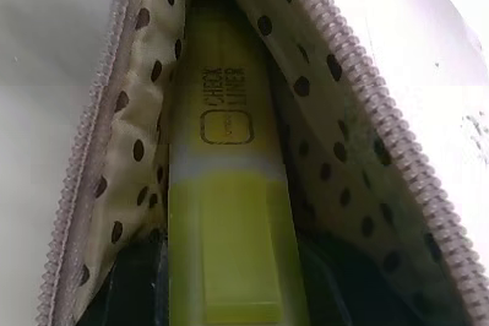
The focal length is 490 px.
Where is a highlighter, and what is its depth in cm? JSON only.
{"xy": [238, 305], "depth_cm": 8.2}
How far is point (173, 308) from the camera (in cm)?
8.2
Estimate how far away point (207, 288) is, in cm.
8.4
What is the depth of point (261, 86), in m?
0.107
